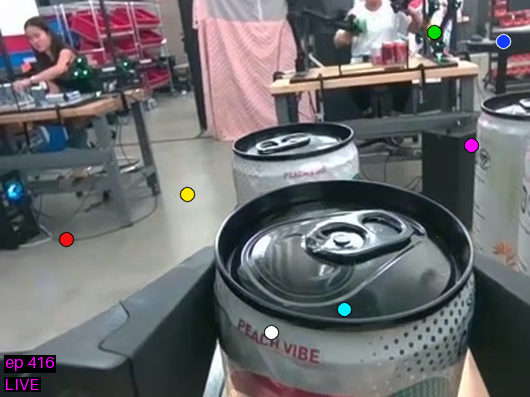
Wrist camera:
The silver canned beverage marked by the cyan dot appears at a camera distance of 0.08 metres.
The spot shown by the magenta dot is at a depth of 2.08 metres.
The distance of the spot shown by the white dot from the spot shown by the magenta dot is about 2.26 metres.
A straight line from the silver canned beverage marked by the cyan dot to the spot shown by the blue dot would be 3.21 metres long.
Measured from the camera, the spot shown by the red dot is 2.99 metres away.
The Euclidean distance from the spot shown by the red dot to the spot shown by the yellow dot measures 0.89 metres.
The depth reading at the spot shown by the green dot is 2.84 metres.
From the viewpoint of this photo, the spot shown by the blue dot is 2.70 metres away.
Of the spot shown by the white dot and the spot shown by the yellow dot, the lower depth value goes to the spot shown by the white dot.
